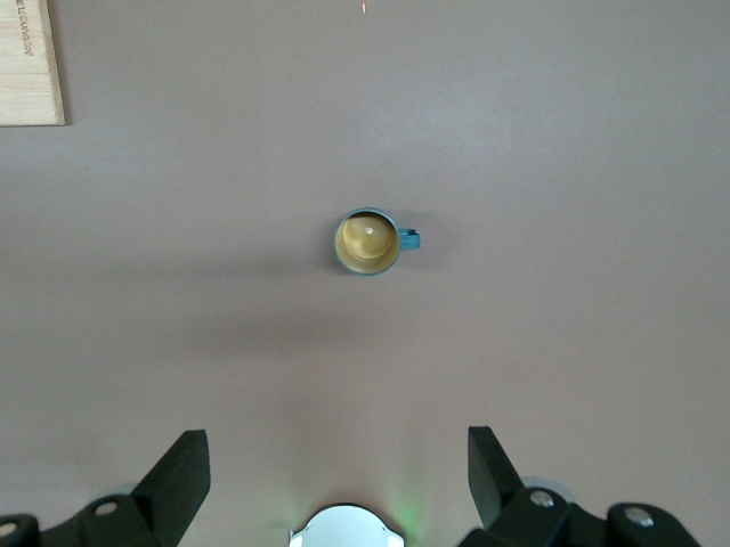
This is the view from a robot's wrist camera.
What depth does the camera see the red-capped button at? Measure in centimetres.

There isn't a red-capped button in this view.

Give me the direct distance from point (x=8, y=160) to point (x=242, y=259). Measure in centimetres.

Approx. 36.0 cm.

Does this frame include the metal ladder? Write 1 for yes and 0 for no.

0

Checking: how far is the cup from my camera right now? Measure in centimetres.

Approx. 62.3 cm.

